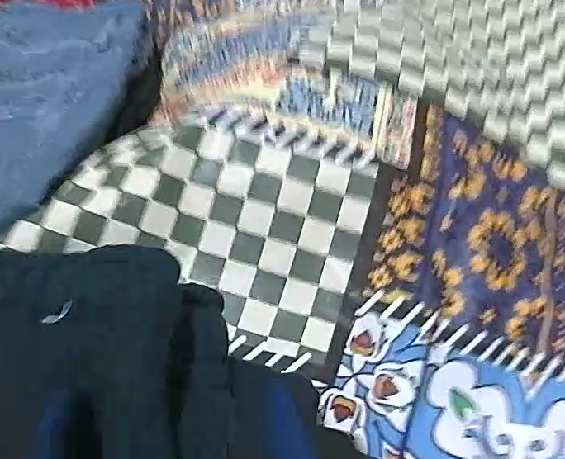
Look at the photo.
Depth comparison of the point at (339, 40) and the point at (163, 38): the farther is the point at (163, 38).
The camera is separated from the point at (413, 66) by 29 cm.
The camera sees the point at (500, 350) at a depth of 23 cm.
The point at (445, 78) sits 29 cm from the camera.
